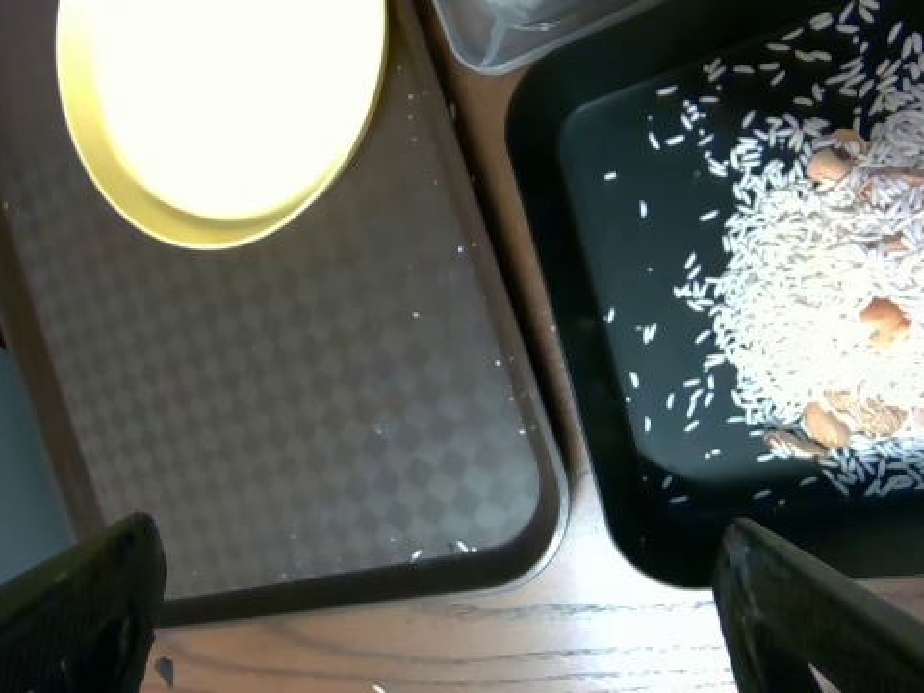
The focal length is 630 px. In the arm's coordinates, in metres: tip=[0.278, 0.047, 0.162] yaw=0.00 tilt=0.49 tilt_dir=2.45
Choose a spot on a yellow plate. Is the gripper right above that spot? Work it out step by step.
Yellow plate: pixel (220, 89)
Going straight down, the gripper lands at: (587, 392)
Offset right in the picture: about -0.180 m
Offset up in the picture: about 0.130 m
Picture right, in the arm's axes = (cos(yaw), sin(yaw)) = (cos(0.00), sin(0.00)) = (1.000, 0.000)
Picture up, in the arm's axes = (-sin(yaw), cos(yaw)) = (0.000, 1.000)
Move = offset right * picture right + offset up * picture up = -0.180 * (1.000, 0.000) + 0.130 * (0.000, 1.000) = (-0.180, 0.130) m
Target = tip + move = (0.278, 0.047) + (-0.180, 0.130) = (0.098, 0.177) m
Distance to move = sqrt((-0.180)^2 + 0.130^2) = 0.222 m
Lined up (within 0.02 m)? 0.222 >= 0.02, so no
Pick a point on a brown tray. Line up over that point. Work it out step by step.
Brown tray: pixel (285, 393)
Going straight down, the gripper lands at: (587, 392)
Offset right in the picture: about -0.149 m
Offset up in the picture: about -0.017 m
Picture right, in the arm's axes = (cos(yaw), sin(yaw)) = (cos(0.00), sin(0.00)) = (1.000, 0.000)
Picture up, in the arm's axes = (-sin(yaw), cos(yaw)) = (0.000, 1.000)
Move = offset right * picture right + offset up * picture up = -0.149 * (1.000, 0.000) + (-0.017) * (0.000, 1.000) = (-0.149, -0.017) m
Target = tip + move = (0.278, 0.047) + (-0.149, -0.017) = (0.129, 0.030) m
Distance to move = sqrt((-0.149)^2 + (-0.017)^2) = 0.150 m
Lined up already (within 0.02 m)? 0.150 >= 0.02, so no
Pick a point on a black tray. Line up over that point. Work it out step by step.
Black tray: pixel (584, 104)
Going straight down, the gripper lands at: (587, 392)
Offset right in the picture: about -0.008 m
Offset up in the picture: about 0.108 m
Picture right, in the arm's axes = (cos(yaw), sin(yaw)) = (cos(0.00), sin(0.00)) = (1.000, 0.000)
Picture up, in the arm's axes = (-sin(yaw), cos(yaw)) = (0.000, 1.000)
Move = offset right * picture right + offset up * picture up = -0.008 * (1.000, 0.000) + 0.108 * (0.000, 1.000) = (-0.008, 0.108) m
Target = tip + move = (0.278, 0.047) + (-0.008, 0.108) = (0.270, 0.155) m
Distance to move = sqrt((-0.008)^2 + 0.108^2) = 0.108 m
Lined up already (within 0.02 m)? 0.108 >= 0.02, so no
